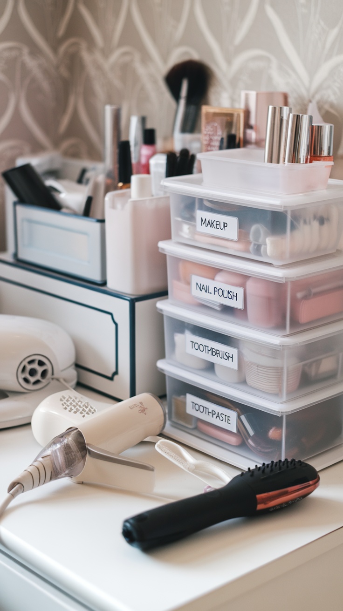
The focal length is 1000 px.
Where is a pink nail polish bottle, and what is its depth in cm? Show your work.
Pixel: (147, 150)
Edge pixels: (143, 173), (150, 128)
Size in the image = √((150 - 143)² + (173 - 128)²) = 46 px
Actual size ≈ 6.8 cm
Depth = focal length × actual size / size in the image = 1000 × 6.8 / 46 = 147.8 cm
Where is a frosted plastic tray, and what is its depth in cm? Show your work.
Pixel: (260, 172)
Edge pixels: (202, 166), (327, 178)
Size in the image = √((327 - 202)² + (178 - 166)²) = 126 px
Actual size ≈ 15.0 cm
Depth = focal length × actual size / size in the image = 1000 × 15.0 / 126 = 119.0 cm
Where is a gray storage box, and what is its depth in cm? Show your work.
Pixel: (60, 242)
Edge pixels: (15, 222), (104, 260)
Size in the image = √((104 - 15)² + (260 - 222)²) = 97 px
Actual size ≈ 14.0 cm
Depth = focal length × actual size / size in the image = 1000 × 14.0 / 97 = 144.3 cm
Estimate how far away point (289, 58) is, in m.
1.376
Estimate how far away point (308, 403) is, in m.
1.196
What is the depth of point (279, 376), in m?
1.184
